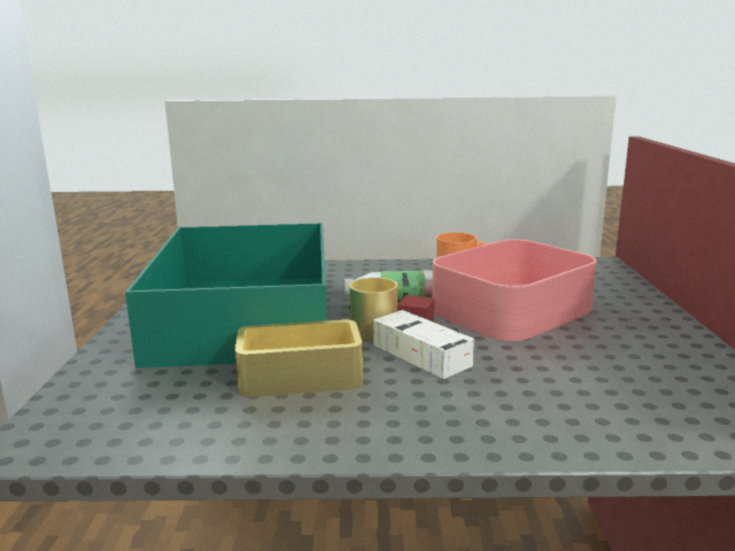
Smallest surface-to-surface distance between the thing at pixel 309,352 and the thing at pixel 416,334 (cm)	5.3
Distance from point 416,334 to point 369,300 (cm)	10.2
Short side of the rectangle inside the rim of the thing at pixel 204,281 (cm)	25.6
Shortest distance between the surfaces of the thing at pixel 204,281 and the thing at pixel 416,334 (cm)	6.8
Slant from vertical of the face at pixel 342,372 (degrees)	0
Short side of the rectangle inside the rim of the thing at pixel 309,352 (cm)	7.3
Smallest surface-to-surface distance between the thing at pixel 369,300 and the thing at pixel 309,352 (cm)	7.0
